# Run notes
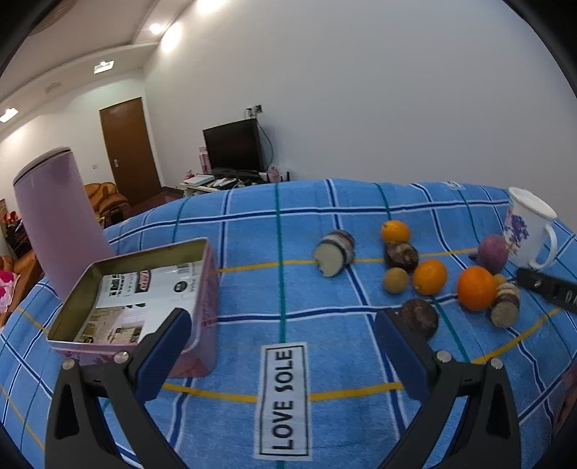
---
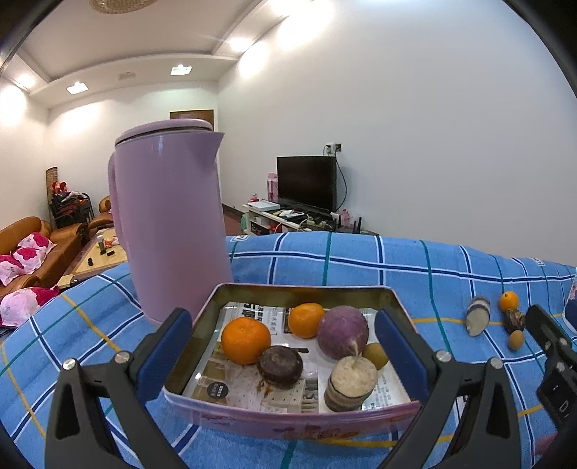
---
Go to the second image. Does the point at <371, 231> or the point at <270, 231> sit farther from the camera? point at <270, 231>
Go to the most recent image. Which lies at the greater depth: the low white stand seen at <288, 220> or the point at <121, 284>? low white stand seen at <288, 220>
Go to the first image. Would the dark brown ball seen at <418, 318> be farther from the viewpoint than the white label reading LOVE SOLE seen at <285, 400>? Yes.
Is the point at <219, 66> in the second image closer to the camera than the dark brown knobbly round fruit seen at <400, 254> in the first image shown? No.
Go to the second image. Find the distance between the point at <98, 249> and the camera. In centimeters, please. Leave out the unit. 131.5
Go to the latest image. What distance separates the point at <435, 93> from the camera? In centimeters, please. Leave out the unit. 85.3
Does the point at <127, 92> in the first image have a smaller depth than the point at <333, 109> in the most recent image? No.
